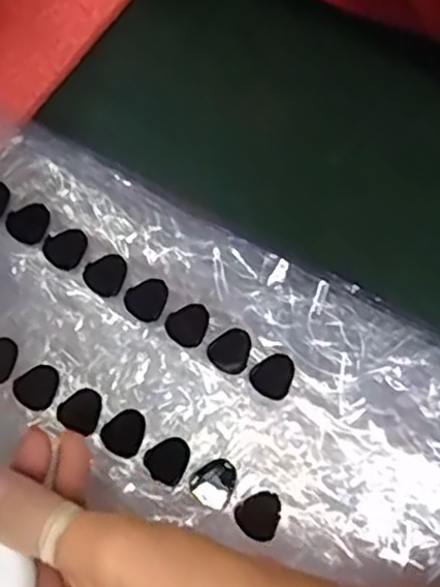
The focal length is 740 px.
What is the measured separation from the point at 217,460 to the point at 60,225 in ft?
0.37

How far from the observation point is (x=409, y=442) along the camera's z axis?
0.943ft

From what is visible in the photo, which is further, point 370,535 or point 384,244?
point 384,244

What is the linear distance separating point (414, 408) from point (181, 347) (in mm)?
94

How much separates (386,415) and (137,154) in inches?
5.85

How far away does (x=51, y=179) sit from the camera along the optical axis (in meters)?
0.30

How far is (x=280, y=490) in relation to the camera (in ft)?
0.91

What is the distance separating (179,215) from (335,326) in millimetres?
78

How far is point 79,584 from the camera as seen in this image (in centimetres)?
19.0

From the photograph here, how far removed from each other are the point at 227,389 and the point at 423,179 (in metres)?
0.12

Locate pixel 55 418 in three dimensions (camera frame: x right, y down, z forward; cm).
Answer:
(-6.3, 4.8, 28.1)

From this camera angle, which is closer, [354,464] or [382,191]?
[354,464]

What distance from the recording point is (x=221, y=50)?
332 mm

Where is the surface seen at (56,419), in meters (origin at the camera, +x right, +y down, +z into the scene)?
(-0.063, 0.048, 0.281)

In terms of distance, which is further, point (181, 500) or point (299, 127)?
point (299, 127)

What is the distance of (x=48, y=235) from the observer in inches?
11.55

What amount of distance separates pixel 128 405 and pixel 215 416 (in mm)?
34

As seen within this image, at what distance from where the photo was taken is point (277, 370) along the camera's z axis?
0.943 feet

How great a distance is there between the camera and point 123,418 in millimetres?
282

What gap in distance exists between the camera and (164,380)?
28.6cm

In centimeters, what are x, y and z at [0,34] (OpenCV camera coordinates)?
(-9.7, -11.4, 31.6)
